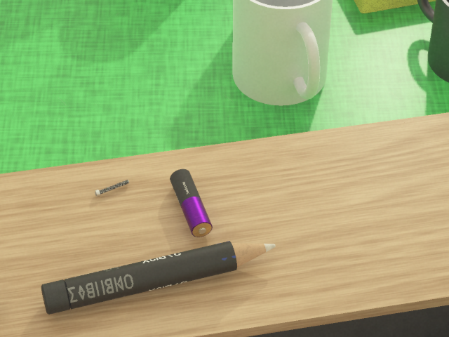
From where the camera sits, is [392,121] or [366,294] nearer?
[366,294]

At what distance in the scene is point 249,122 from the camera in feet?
3.70

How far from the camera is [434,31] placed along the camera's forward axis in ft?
3.77

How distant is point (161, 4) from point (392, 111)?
0.856ft

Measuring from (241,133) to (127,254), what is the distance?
0.33m

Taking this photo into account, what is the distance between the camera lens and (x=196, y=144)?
3.635ft

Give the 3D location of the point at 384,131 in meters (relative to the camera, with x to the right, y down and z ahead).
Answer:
(0.112, -0.026, 0.888)

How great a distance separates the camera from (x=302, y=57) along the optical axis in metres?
1.10

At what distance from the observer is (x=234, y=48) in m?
1.14

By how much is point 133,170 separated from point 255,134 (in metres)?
0.27

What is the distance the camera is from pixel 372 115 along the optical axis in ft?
3.72

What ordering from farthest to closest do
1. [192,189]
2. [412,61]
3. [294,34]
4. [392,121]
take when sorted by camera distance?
[412,61] → [294,34] → [392,121] → [192,189]

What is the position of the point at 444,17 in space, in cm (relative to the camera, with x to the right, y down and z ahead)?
(19.5, -13.4, 112.3)

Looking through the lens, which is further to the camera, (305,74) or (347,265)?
(305,74)

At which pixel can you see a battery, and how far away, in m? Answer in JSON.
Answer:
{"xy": [191, 203], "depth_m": 0.822}

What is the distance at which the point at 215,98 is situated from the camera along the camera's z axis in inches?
45.23

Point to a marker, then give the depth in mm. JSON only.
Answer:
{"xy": [148, 275], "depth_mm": 777}

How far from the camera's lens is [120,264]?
80.5 cm

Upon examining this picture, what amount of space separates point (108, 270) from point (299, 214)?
137 mm
